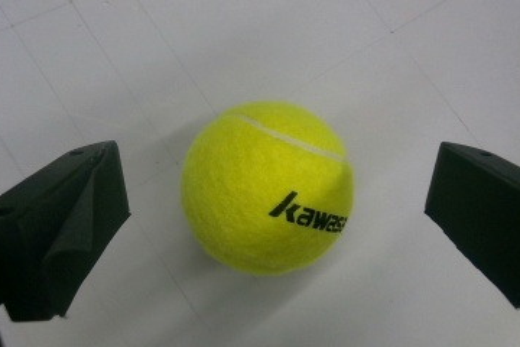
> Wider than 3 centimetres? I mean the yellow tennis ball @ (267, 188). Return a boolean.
True
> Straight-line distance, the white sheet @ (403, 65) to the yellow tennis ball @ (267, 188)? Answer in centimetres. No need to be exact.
14
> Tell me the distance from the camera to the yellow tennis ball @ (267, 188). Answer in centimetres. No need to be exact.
9
